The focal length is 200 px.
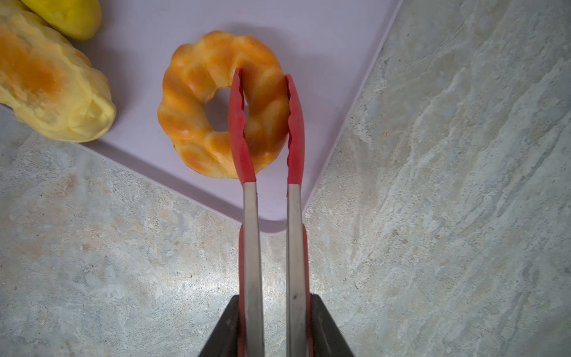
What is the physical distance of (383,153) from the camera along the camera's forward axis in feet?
0.637

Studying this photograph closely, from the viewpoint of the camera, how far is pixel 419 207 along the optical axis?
0.654ft

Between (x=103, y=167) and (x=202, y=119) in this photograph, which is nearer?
(x=202, y=119)

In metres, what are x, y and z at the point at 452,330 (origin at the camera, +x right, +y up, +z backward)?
(0.189, -0.136, -0.212)

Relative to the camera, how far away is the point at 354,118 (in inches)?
7.51

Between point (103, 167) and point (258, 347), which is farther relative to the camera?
point (103, 167)

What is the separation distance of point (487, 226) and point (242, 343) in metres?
0.260

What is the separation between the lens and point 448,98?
18.9 cm

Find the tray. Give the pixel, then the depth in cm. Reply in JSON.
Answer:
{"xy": [324, 46], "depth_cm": 18.2}

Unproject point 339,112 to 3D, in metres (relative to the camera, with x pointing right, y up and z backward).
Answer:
(0.060, 0.070, -0.188)

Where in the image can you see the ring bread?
[191,102]

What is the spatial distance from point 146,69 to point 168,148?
6.8 centimetres

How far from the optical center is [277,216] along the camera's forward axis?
19.7cm

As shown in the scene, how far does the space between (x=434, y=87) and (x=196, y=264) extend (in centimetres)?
28.1

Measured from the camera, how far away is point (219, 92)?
7.21 inches

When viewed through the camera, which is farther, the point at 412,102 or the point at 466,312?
the point at 466,312

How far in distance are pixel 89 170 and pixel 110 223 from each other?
0.052m

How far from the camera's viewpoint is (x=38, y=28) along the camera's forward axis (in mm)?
146

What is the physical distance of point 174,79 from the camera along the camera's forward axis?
0.145m
